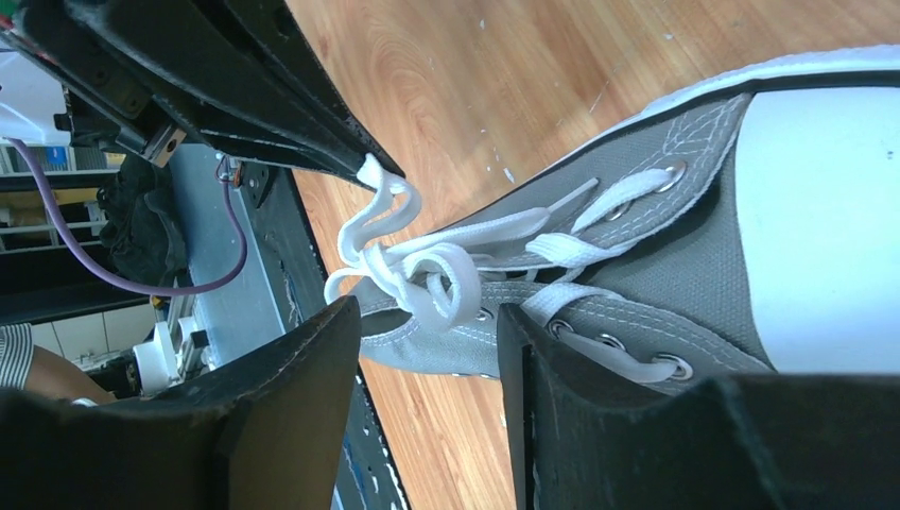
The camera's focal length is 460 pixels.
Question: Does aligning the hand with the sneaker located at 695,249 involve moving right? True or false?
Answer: true

